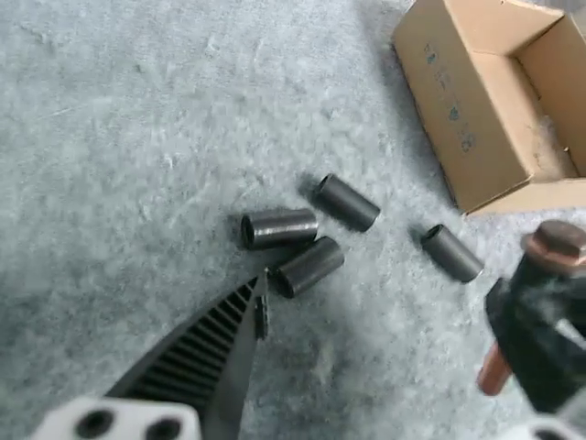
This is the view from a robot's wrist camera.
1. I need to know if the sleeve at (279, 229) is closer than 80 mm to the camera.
nope
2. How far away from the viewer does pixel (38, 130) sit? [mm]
~184 mm
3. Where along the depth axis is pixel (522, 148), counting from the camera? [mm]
~322 mm
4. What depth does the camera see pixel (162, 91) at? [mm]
~218 mm
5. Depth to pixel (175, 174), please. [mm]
~201 mm
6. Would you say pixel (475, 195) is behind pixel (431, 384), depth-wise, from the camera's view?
yep
